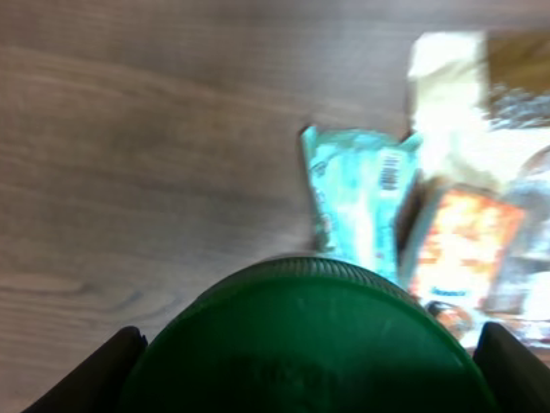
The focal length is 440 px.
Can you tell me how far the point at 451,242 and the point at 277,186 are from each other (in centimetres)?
12.2

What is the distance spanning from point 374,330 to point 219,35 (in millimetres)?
252

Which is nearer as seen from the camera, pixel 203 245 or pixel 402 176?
pixel 402 176

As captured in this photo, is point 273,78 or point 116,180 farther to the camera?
point 116,180

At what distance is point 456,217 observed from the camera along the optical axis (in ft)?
0.89

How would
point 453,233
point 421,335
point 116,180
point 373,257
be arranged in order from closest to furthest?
point 421,335 < point 453,233 < point 373,257 < point 116,180

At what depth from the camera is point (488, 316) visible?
1.014 ft

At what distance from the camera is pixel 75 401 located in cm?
6.6

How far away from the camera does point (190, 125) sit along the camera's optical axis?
0.30m

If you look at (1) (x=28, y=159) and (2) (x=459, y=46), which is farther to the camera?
(1) (x=28, y=159)

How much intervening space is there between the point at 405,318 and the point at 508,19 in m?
0.28

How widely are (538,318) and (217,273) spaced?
237mm

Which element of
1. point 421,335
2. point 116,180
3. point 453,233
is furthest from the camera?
point 116,180

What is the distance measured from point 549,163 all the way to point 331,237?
0.15 metres

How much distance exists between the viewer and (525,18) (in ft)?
0.89

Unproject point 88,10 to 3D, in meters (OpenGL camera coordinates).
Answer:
(-0.118, 0.125, -0.278)

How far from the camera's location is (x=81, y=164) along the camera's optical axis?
31.0 centimetres

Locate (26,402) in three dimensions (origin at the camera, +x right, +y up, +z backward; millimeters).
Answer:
(-208, -164, -377)

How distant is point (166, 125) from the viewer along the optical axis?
30.0 centimetres

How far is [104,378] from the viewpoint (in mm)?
73

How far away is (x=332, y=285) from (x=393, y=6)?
0.25 m

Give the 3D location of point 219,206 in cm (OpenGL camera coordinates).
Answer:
(-3.9, 0.0, -31.7)

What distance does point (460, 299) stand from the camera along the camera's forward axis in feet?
0.93
